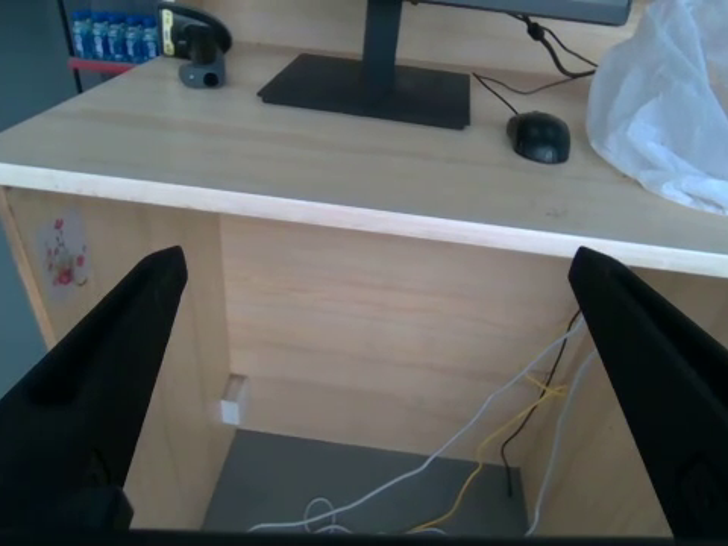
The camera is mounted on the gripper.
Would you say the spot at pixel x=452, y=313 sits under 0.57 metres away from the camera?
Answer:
no
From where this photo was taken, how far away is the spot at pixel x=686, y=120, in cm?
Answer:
44.5 centimetres
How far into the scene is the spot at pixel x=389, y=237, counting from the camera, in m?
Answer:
0.923 metres
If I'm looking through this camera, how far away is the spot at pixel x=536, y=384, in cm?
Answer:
109.3 centimetres
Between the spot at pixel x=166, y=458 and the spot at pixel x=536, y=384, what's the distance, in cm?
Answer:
76.3 centimetres
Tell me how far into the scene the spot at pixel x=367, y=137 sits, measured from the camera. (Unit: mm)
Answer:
484 millimetres
